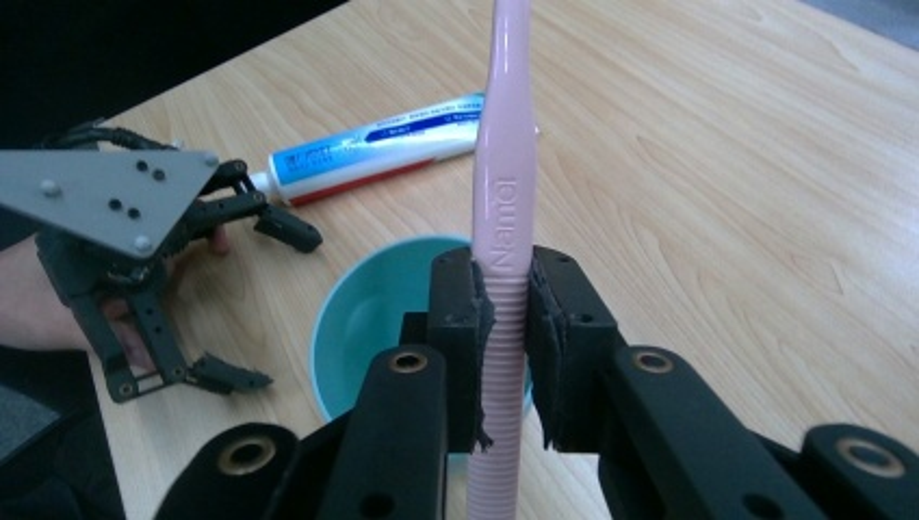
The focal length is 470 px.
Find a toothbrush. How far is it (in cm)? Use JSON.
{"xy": [506, 144], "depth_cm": 9.4}
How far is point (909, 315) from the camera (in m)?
0.25
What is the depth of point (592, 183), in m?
0.32
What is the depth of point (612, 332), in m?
0.08
